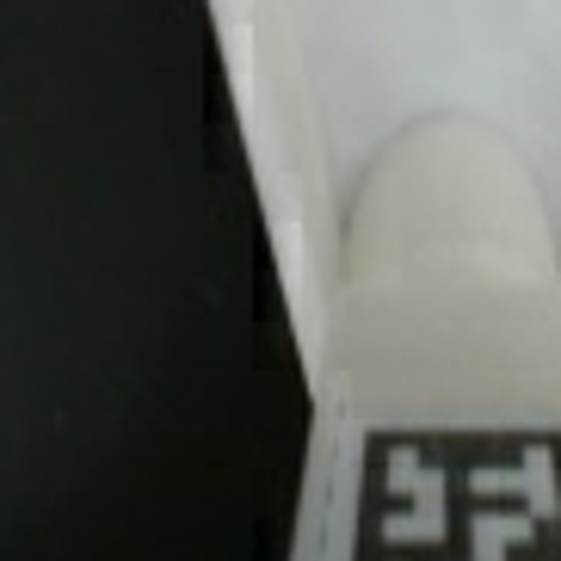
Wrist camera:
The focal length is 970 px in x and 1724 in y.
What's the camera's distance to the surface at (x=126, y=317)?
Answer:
approx. 156 mm
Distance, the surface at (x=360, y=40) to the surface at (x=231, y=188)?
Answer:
approx. 24 mm
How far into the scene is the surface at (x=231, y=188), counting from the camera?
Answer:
approx. 149 mm
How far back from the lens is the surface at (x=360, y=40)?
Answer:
approx. 142 mm
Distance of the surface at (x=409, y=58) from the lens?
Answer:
approx. 142 mm
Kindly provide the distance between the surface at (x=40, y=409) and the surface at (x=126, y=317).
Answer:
approx. 17 mm
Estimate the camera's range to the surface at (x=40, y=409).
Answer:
approx. 161 mm
